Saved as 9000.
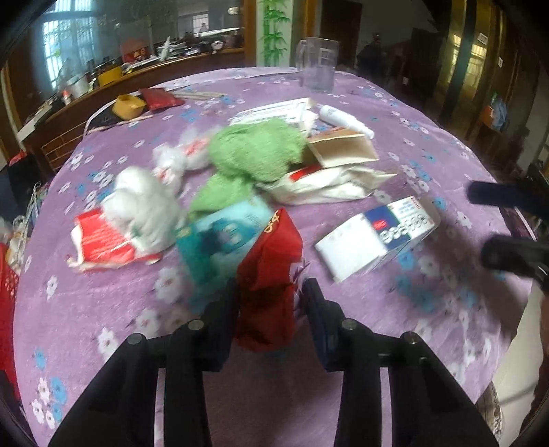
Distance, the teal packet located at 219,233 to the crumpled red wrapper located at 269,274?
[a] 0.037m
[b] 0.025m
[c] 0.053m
[c] 0.053m
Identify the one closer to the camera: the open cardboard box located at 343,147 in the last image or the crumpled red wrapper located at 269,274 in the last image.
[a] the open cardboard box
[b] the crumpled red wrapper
[b] the crumpled red wrapper
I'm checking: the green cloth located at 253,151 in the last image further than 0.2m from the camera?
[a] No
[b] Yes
[a] No
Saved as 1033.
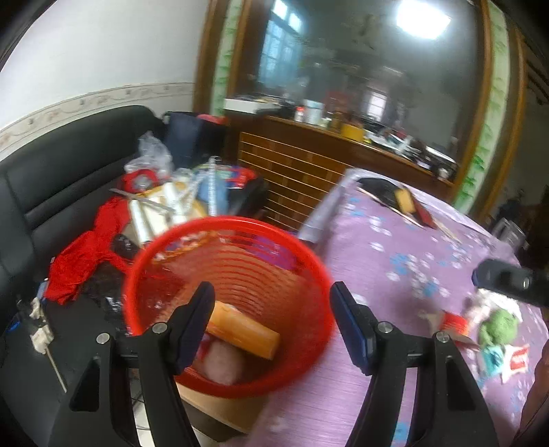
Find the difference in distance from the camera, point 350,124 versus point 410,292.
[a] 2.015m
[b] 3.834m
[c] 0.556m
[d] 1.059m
[c] 0.556m
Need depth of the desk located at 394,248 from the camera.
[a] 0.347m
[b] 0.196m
[a] 0.347m
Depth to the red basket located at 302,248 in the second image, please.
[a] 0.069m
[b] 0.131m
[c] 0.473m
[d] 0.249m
[d] 0.249m
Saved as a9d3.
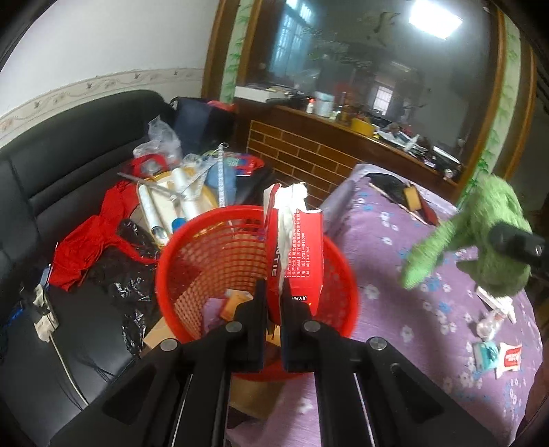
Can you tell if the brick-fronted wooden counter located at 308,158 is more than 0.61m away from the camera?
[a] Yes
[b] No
[a] Yes
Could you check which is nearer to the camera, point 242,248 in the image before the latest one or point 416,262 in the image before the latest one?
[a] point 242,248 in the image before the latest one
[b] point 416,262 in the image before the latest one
[a] point 242,248 in the image before the latest one
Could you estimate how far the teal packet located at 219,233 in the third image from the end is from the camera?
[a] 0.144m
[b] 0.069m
[a] 0.144m
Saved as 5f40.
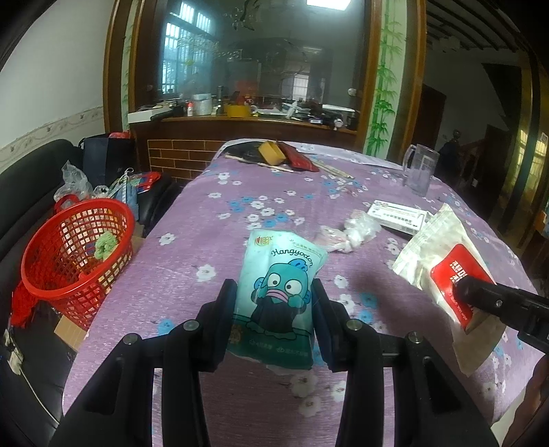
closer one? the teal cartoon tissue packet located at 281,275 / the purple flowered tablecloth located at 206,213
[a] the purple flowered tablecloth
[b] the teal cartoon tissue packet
[b] the teal cartoon tissue packet
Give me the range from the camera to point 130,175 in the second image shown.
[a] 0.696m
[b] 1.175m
[a] 0.696m
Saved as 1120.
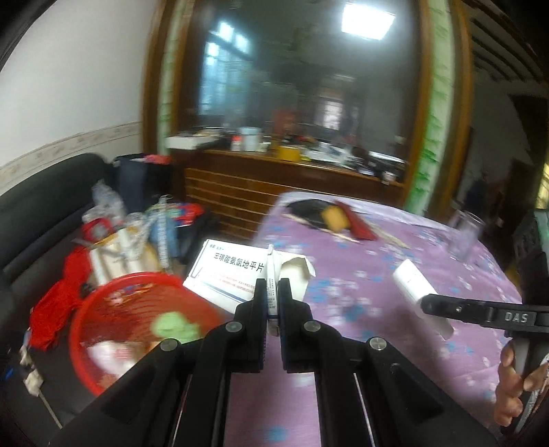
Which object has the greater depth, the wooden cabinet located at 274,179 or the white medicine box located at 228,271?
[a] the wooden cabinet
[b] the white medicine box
[a] the wooden cabinet
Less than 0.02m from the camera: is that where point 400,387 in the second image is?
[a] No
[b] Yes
[a] No
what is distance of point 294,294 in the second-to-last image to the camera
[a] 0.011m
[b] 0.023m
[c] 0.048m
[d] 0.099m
[d] 0.099m
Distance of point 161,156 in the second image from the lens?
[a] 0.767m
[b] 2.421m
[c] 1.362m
[a] 0.767m
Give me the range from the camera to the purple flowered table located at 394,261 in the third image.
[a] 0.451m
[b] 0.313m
[b] 0.313m
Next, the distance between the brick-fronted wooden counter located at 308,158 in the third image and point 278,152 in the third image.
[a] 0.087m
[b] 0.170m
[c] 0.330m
[b] 0.170m
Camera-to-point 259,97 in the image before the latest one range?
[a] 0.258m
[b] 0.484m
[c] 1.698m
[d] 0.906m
[d] 0.906m
